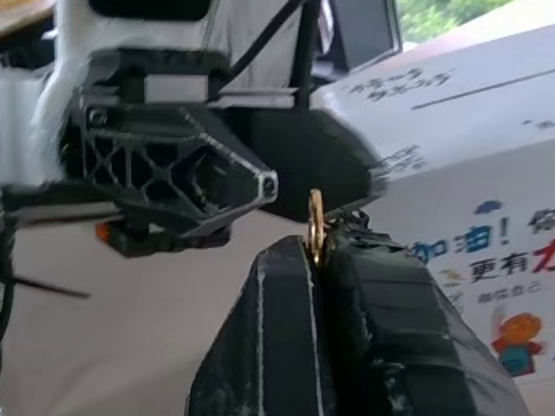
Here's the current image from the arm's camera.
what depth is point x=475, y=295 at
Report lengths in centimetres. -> 31.8 centimetres
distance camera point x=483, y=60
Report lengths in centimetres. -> 35.2 centimetres
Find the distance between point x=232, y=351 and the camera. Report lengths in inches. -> 2.7 inches
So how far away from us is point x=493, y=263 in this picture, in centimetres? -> 31.0 centimetres
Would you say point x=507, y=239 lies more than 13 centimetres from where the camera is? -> Yes
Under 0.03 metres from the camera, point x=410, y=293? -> No
